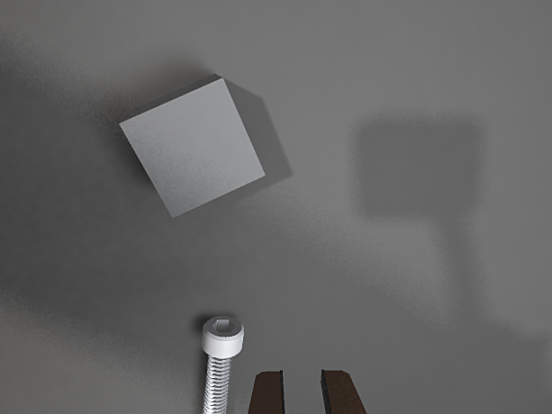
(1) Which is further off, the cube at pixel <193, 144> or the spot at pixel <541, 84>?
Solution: spot at pixel <541, 84>
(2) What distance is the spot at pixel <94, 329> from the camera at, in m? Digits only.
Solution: 0.184
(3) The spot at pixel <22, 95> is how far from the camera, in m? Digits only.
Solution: 0.147
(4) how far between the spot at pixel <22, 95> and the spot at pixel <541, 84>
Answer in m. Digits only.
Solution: 0.219
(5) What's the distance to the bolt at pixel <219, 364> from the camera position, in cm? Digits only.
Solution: 18.8
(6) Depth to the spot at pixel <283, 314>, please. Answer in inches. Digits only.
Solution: 8.0
